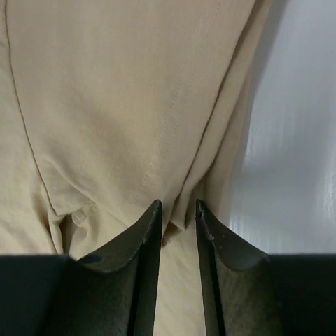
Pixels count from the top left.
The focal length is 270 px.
[request] How far the fingers are from the fabric seen at [177, 207]?
[reply] approx 0.4 centimetres
